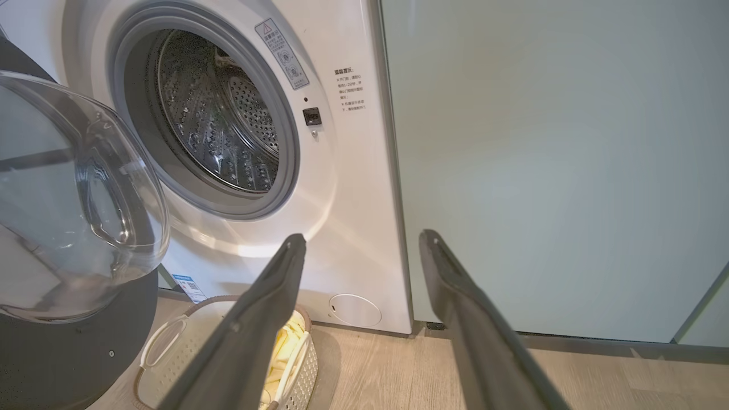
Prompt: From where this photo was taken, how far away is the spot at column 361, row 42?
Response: Roughly 0.282 m from the viewpoint.

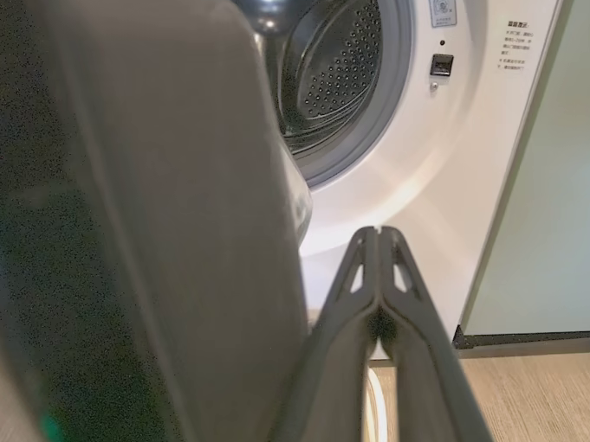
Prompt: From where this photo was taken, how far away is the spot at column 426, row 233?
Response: Roughly 0.505 m from the viewpoint.

